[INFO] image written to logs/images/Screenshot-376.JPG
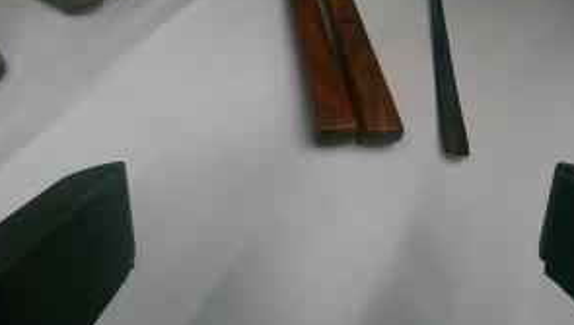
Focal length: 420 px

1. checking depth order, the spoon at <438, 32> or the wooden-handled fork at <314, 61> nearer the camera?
the wooden-handled fork
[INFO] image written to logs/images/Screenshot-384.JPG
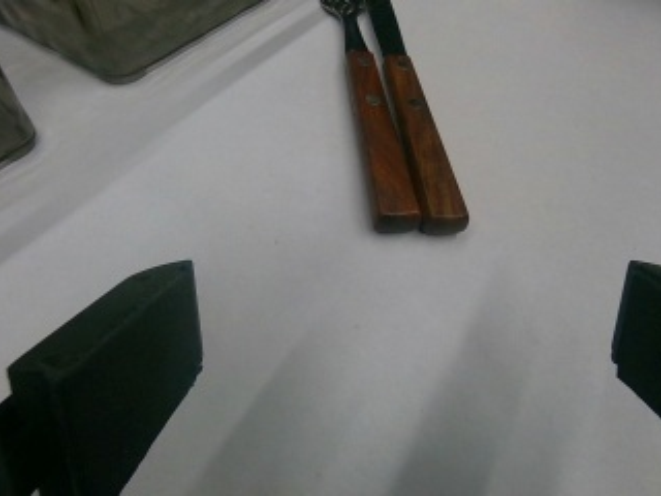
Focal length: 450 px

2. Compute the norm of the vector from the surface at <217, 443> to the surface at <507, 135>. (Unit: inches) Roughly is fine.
~6 in
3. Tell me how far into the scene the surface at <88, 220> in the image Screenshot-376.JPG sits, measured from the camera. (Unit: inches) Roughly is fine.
~3 in
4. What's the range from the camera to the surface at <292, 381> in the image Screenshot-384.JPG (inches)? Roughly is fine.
~5 in
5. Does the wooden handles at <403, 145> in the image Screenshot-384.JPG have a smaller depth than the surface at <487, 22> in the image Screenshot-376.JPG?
yep
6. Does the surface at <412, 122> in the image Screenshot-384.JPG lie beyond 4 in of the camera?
yep
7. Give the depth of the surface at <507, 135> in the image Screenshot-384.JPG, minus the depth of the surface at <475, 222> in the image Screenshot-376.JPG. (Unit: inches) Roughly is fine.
2 in
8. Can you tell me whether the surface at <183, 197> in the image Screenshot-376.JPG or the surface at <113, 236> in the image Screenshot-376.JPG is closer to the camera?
the surface at <113, 236> in the image Screenshot-376.JPG
